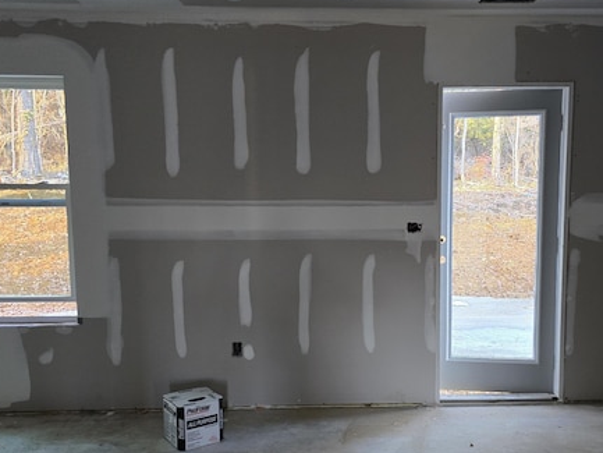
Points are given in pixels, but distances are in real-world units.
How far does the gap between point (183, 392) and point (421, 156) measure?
6.94 ft

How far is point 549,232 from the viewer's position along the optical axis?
13.0 ft

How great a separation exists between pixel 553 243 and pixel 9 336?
144 inches

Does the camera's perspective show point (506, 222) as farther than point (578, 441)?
Yes

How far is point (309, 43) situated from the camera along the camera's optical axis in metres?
3.83

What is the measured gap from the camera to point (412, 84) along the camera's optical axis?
151 inches

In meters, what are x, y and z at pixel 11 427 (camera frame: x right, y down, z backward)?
(-1.80, 1.25, -3.73)

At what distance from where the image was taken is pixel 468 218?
4.06 m

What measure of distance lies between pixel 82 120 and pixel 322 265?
1.76 m

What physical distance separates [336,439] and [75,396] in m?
1.78

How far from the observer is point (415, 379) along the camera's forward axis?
3913 millimetres

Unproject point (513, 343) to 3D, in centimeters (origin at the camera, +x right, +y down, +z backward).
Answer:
(152, 84, -413)

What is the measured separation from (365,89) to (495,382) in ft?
7.26

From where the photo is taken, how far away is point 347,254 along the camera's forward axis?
3.89 m

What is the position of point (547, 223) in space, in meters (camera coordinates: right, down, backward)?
(1.68, -0.02, -3.96)

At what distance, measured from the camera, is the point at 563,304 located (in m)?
3.86

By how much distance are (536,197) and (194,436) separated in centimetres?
270

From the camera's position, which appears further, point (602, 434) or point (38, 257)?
point (38, 257)

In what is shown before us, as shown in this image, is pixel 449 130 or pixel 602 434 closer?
pixel 602 434

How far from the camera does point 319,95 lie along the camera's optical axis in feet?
12.6

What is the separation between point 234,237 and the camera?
391cm
